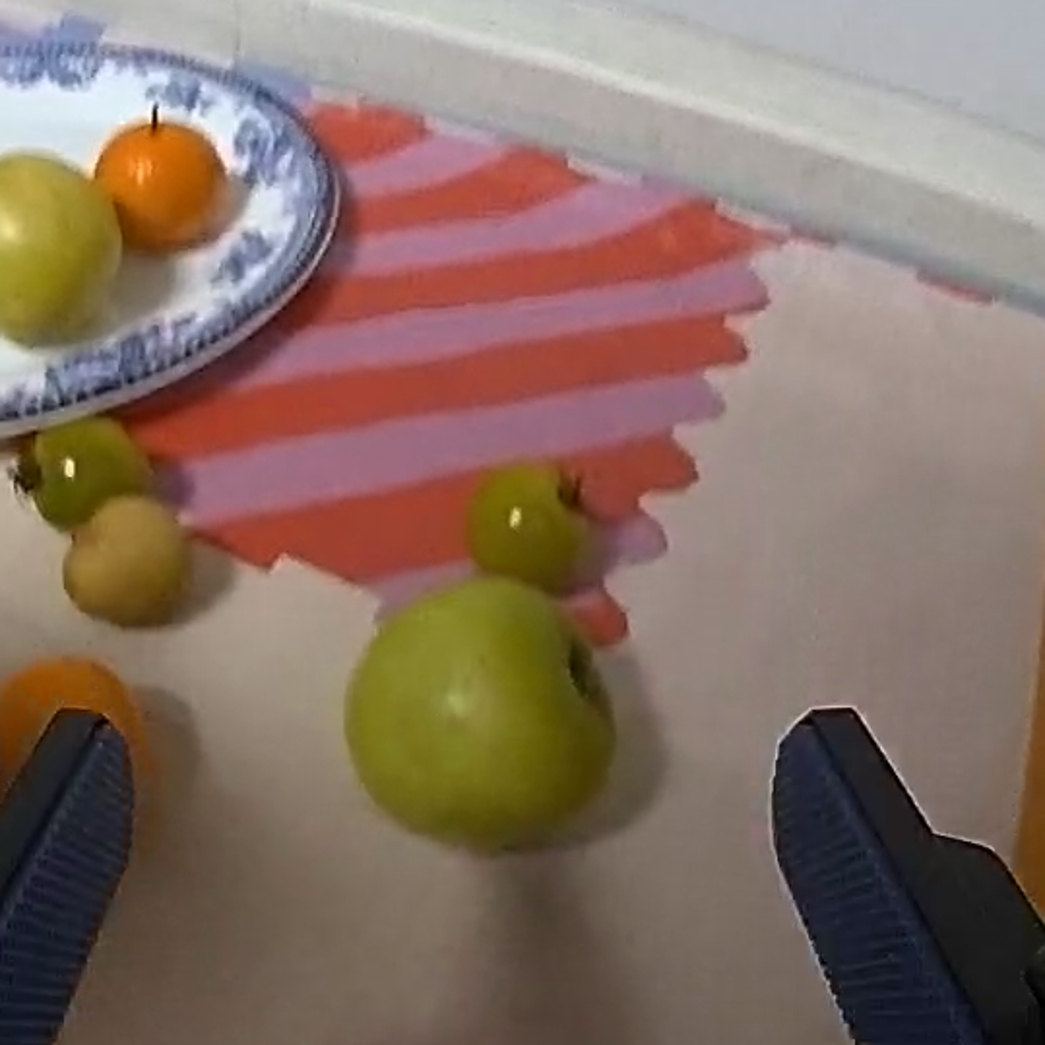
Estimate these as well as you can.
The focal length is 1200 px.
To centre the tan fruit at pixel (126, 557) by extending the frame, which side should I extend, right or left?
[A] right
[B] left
B
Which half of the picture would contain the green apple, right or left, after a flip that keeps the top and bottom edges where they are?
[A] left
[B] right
B
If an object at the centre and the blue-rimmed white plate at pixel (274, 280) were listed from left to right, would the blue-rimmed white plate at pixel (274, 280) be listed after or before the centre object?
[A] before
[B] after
A
